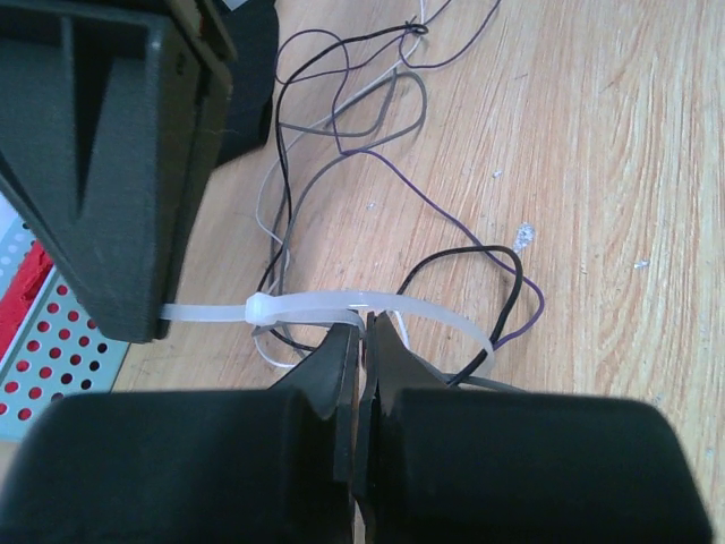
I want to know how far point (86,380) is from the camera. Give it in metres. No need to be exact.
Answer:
0.35
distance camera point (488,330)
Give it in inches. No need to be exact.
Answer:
8
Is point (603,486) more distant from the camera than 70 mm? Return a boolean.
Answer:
false
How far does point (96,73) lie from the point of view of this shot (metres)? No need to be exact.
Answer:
0.11
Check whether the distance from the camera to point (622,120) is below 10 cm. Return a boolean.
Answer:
false
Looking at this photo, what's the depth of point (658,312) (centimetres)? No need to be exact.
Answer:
17
